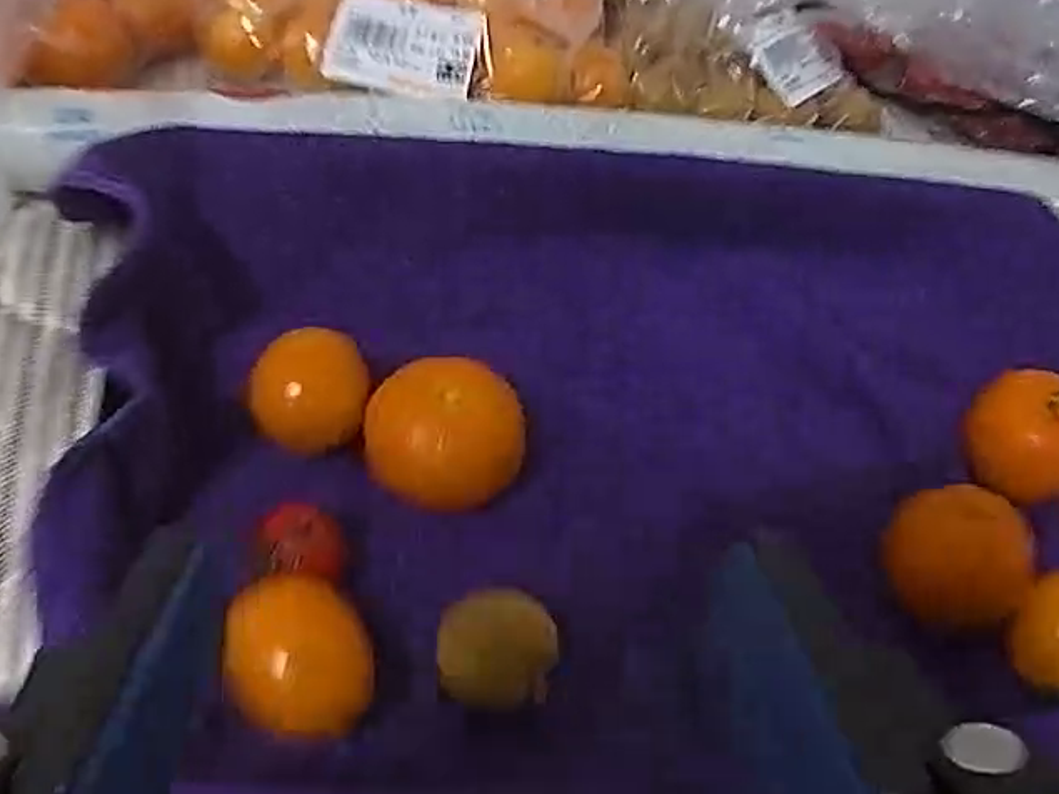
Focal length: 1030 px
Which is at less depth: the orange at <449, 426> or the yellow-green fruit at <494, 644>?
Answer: yellow-green fruit
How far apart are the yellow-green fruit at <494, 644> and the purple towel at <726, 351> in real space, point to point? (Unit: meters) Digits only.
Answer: 0.139
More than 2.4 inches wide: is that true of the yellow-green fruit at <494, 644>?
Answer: No.
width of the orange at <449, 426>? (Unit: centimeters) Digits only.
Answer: 4.0
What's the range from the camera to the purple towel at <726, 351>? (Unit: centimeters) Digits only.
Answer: 31.7
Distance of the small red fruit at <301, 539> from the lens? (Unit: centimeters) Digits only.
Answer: 23.0
